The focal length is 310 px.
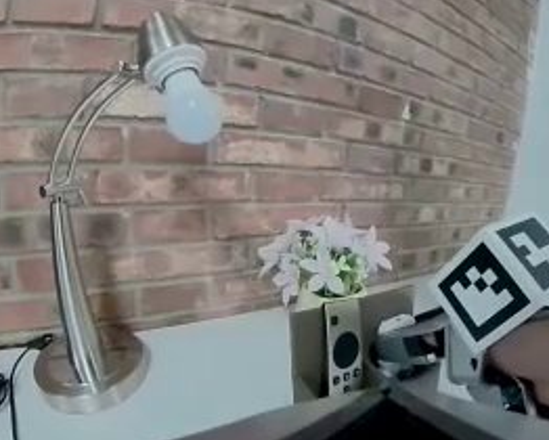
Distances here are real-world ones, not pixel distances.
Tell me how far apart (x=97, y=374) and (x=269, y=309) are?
12.22 inches

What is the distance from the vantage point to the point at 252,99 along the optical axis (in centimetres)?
49.5

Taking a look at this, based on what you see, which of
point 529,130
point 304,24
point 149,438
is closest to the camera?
point 149,438

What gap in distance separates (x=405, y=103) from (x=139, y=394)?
678 mm

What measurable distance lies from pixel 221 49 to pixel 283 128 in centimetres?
15.6

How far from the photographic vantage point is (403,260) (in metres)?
0.715

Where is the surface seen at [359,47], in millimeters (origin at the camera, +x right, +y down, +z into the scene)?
(138, -320, 530)

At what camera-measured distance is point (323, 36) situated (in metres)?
0.503

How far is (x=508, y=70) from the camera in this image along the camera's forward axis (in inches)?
27.36

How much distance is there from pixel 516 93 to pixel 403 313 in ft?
2.838

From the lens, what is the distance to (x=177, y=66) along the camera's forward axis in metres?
0.268

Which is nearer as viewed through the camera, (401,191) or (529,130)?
(401,191)

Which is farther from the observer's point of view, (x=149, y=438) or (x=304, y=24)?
(x=304, y=24)

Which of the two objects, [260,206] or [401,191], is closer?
[260,206]

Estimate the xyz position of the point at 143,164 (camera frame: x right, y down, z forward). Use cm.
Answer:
(-18.7, -7.8, 46.4)

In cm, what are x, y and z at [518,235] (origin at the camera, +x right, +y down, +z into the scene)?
(15.8, 0.9, 16.6)

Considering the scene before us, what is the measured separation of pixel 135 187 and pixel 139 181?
0.011 meters

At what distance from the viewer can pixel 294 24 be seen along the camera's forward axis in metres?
0.481

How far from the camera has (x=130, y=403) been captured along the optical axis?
369mm

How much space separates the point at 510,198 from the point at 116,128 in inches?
41.73

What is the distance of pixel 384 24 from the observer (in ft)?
1.744

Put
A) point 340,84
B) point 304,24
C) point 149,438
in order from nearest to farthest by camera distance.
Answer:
1. point 149,438
2. point 304,24
3. point 340,84

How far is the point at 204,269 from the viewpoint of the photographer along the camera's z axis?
0.536 metres
